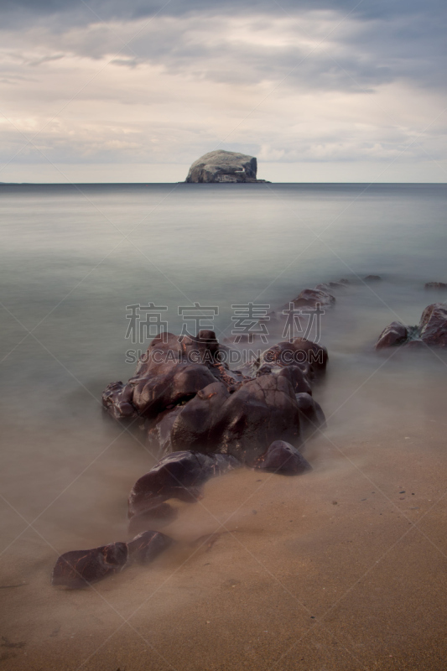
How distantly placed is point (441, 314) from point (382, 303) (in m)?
3.83

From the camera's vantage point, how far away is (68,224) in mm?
31844

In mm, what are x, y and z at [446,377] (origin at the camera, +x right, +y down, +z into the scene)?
(3290, 612, 7031)

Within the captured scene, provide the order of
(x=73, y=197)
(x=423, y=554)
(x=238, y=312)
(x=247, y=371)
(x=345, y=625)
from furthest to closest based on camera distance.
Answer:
(x=73, y=197)
(x=238, y=312)
(x=247, y=371)
(x=423, y=554)
(x=345, y=625)

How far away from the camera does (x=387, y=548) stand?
3297mm

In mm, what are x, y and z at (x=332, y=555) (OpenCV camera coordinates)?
(746, 1507, 3264)

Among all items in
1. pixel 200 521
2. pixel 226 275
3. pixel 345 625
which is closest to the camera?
pixel 345 625

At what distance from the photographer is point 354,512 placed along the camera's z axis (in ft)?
12.4

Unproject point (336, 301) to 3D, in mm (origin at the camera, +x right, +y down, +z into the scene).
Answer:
(2972, -892, 12516)

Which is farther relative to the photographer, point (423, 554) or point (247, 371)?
point (247, 371)

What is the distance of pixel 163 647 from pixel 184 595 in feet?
1.32

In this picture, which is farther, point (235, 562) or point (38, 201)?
point (38, 201)

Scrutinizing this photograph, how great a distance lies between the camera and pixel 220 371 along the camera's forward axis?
6777mm

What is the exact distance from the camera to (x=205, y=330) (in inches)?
298

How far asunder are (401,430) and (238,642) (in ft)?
11.1

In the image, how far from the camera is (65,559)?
345 centimetres

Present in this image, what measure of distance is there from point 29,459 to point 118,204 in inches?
2370

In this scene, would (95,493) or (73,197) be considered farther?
(73,197)

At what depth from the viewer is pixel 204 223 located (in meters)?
33.9

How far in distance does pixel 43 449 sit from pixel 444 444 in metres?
4.37

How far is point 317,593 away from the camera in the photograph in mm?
2934

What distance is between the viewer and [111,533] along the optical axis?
13.3 ft

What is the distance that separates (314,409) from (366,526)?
7.01ft
